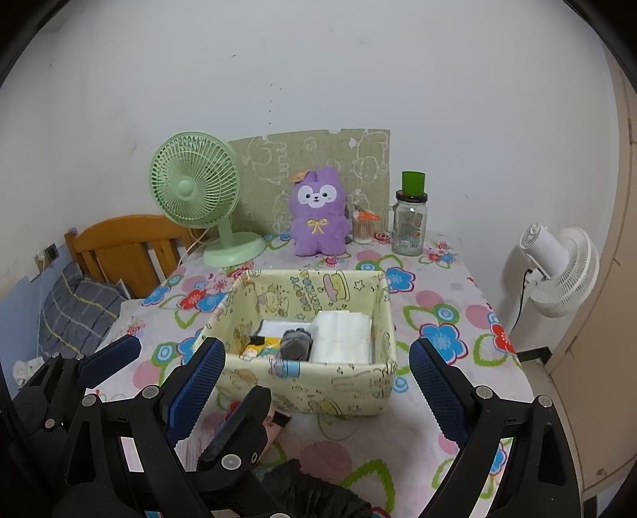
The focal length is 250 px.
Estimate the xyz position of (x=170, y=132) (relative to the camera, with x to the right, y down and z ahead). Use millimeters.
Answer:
(-435, -419, 548)

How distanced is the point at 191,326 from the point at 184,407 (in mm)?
356

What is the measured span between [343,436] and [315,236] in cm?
40.8

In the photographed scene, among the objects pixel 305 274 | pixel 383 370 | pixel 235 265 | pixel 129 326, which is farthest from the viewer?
pixel 235 265

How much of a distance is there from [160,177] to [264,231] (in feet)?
1.144

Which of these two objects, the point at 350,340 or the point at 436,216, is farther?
the point at 436,216

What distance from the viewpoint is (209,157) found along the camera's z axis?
39.1 centimetres

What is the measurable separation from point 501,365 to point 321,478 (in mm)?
275

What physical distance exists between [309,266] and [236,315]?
0.836 feet

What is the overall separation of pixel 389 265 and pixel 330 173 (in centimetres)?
26.4

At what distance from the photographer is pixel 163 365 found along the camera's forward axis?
1.001 ft

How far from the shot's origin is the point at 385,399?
210mm

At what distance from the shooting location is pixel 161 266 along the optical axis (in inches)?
30.71

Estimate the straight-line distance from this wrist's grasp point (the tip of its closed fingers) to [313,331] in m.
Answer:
0.160

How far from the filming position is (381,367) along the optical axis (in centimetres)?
18.5

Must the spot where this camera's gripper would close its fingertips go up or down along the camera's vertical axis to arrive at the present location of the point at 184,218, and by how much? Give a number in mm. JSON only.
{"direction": "up", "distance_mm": 152}

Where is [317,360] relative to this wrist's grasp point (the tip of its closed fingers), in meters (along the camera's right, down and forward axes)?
(-0.001, 0.057, 0.124)

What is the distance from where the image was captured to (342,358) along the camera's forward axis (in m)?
0.250

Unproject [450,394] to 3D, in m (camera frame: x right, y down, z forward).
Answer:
(0.047, 0.043, 0.070)

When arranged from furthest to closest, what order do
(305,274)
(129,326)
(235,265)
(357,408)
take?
1. (235,265)
2. (129,326)
3. (305,274)
4. (357,408)

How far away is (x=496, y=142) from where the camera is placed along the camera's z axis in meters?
0.466

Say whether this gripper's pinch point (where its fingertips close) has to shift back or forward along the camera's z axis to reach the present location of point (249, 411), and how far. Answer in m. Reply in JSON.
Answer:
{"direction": "back", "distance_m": 0.041}

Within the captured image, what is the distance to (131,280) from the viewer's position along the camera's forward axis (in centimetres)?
83.2

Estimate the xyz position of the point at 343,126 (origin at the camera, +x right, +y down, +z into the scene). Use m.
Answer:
(0.067, -0.362, 0.525)

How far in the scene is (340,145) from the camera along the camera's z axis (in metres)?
0.552

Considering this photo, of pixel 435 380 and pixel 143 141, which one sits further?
pixel 143 141

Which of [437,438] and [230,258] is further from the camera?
[230,258]
